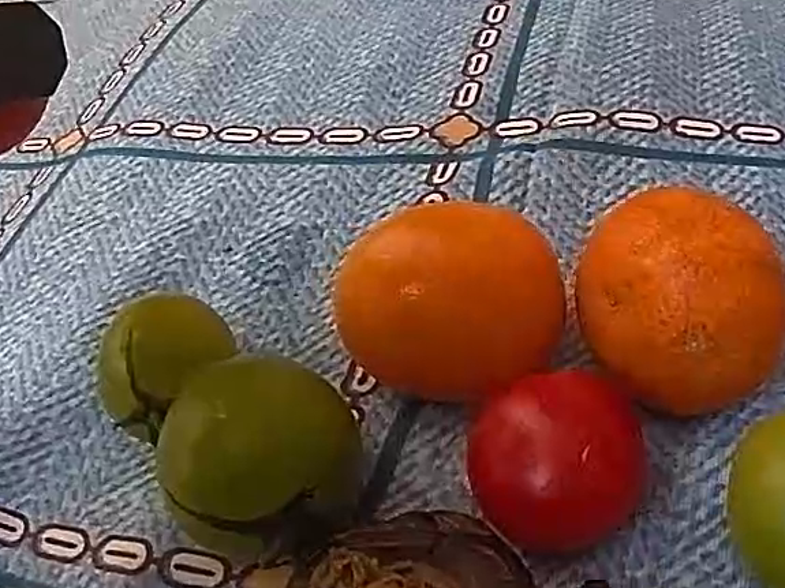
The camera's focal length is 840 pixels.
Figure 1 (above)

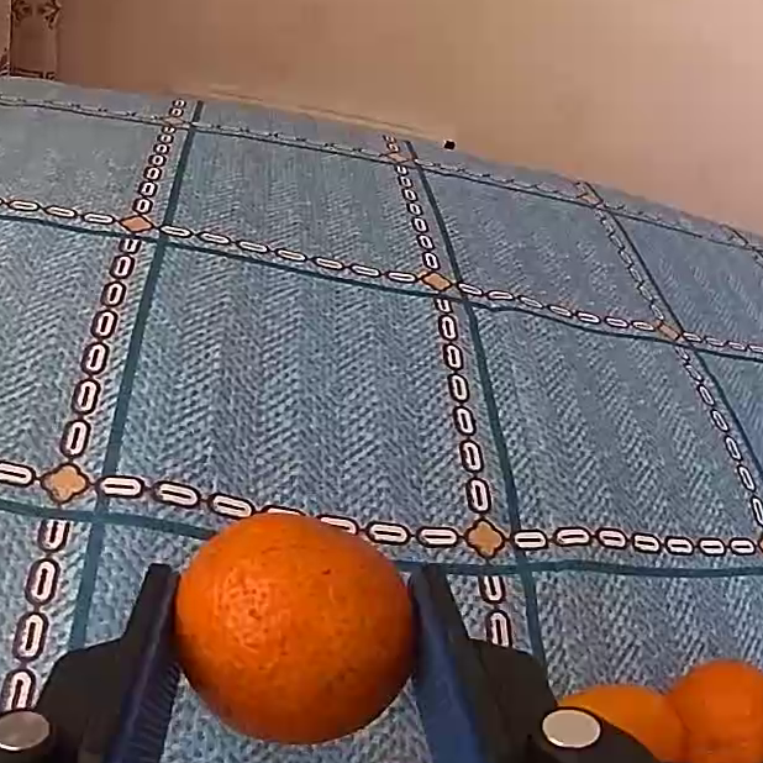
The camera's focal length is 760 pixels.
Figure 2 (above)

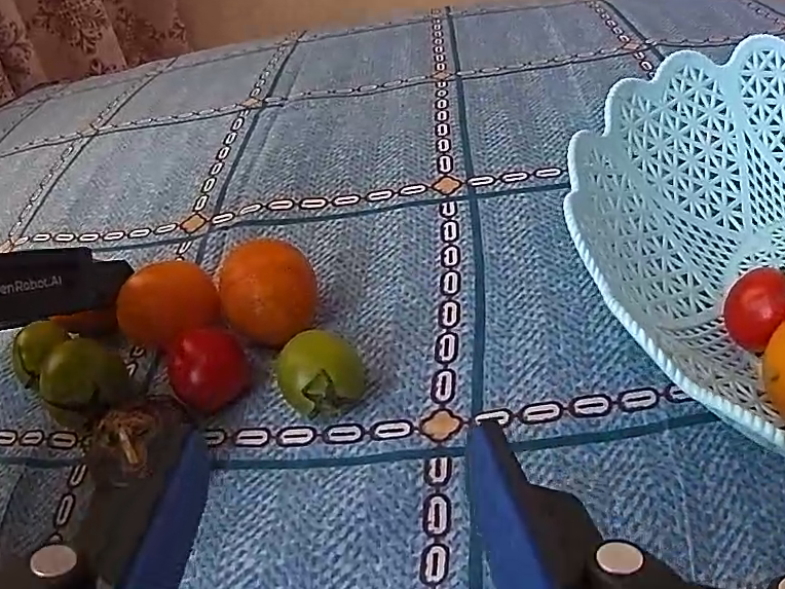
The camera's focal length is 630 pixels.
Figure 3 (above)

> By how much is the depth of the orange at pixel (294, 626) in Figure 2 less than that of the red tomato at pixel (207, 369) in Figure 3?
112 mm
